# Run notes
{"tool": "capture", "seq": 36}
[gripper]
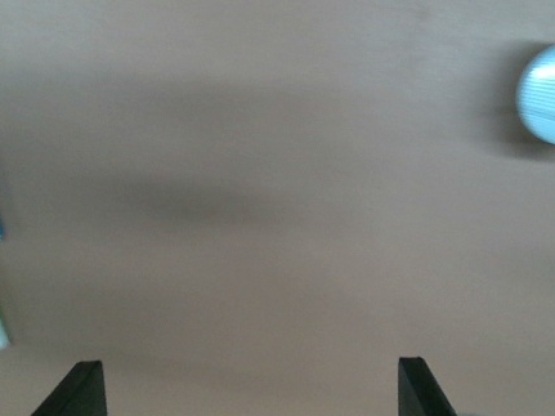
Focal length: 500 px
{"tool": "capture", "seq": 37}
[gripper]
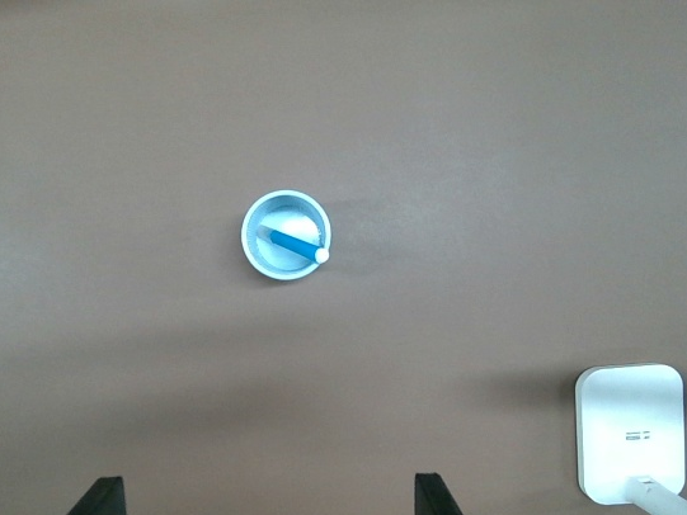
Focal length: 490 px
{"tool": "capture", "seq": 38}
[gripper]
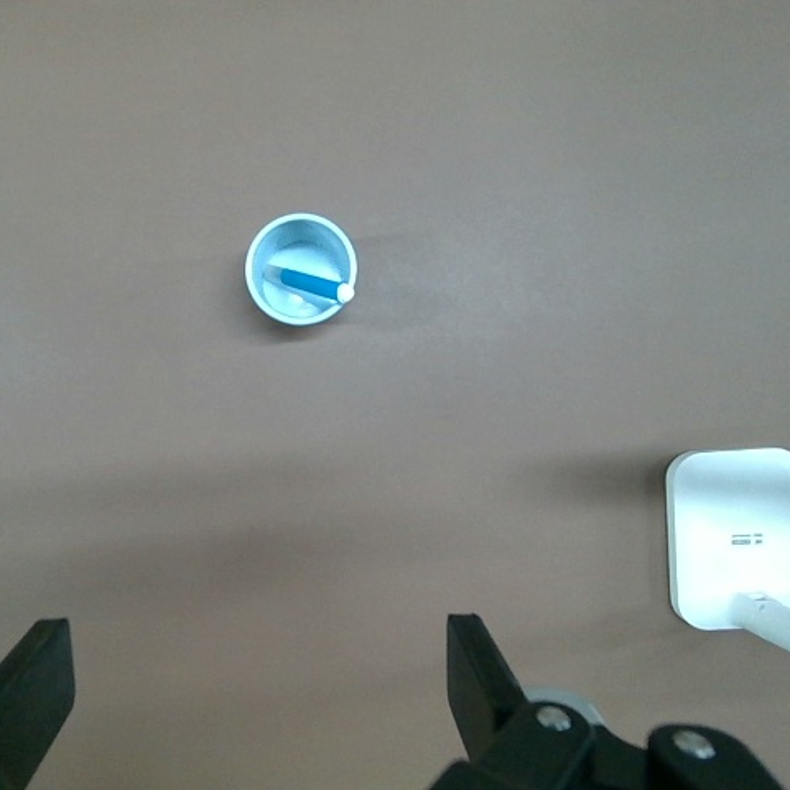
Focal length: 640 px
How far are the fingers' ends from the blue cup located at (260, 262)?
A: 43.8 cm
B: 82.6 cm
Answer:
A
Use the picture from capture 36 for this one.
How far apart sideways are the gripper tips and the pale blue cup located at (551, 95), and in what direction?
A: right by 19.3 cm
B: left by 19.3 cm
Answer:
A
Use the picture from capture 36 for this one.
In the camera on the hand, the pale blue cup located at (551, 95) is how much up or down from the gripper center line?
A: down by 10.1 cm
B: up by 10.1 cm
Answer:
B
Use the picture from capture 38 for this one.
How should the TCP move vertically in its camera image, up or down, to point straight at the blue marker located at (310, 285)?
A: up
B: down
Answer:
A
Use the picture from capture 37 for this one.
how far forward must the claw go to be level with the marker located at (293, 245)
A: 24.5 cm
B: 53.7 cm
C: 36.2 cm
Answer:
C
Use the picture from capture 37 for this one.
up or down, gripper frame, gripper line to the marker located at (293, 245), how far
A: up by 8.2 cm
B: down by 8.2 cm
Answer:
A
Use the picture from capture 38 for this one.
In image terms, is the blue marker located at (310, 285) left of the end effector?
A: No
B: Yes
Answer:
A
